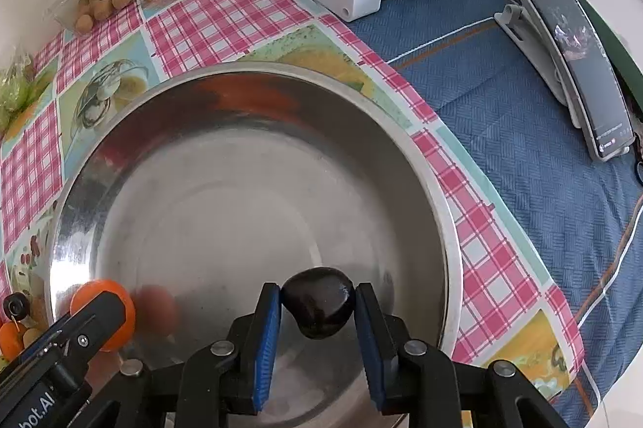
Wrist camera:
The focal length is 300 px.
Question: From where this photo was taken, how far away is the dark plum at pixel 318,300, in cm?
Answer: About 11.2 centimeters.

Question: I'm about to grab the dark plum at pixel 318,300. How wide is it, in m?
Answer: About 0.027 meters.

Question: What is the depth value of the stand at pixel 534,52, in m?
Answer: About 0.175 meters.

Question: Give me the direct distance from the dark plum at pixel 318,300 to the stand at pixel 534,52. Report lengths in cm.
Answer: About 26.0 centimeters.

